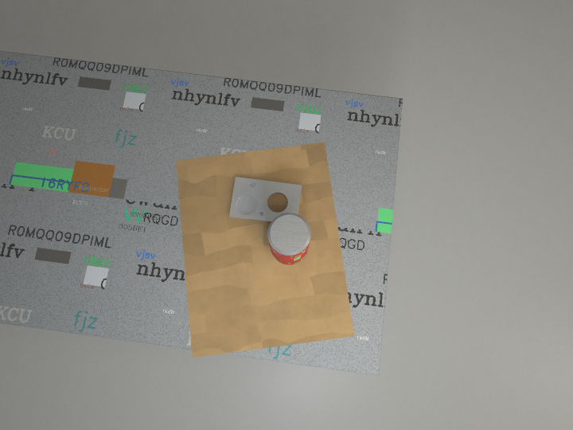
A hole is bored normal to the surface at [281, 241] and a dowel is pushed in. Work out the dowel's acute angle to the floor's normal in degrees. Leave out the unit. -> 0
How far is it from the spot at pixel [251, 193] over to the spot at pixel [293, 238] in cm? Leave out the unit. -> 17.0
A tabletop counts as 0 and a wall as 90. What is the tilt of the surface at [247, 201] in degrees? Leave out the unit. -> 0
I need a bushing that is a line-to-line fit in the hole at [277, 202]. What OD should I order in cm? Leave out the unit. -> 3.7
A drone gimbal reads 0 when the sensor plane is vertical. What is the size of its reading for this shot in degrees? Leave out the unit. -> 77
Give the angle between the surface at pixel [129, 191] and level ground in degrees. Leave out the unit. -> 0
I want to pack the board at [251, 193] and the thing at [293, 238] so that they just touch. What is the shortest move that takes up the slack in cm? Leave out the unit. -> 0.5
